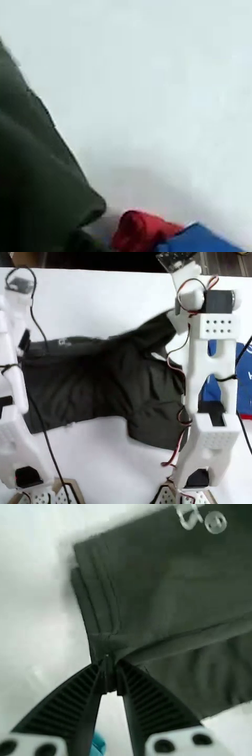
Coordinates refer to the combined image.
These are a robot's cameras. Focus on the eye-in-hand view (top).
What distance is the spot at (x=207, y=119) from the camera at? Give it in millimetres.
Estimated at 297 millimetres.
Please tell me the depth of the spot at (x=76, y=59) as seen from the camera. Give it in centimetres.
Somewhere near 27.6 centimetres.
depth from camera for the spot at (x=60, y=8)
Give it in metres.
Estimated at 0.274 metres.
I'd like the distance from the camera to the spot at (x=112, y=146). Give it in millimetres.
280 millimetres or so.
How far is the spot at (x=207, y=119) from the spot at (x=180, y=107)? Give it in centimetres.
~1.6 centimetres
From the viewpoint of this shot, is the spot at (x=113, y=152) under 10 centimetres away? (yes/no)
No
